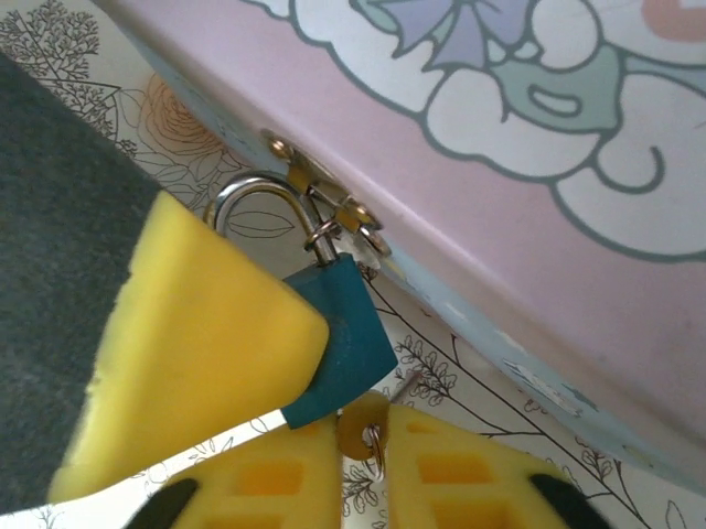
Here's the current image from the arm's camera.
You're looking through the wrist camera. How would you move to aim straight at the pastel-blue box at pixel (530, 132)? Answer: Just 0.019 m right and 0.065 m up.
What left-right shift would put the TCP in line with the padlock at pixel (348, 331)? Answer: 0.003 m left.
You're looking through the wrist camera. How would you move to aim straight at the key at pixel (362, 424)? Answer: Move the gripper 0.000 m right and 0.006 m up.
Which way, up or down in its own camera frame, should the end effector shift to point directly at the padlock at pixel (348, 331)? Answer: Go up.
